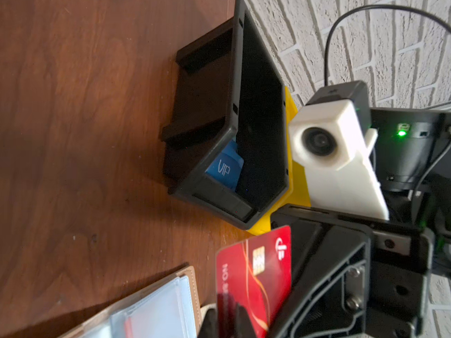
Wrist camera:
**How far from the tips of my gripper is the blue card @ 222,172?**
Around 0.173 meters, I'd say.

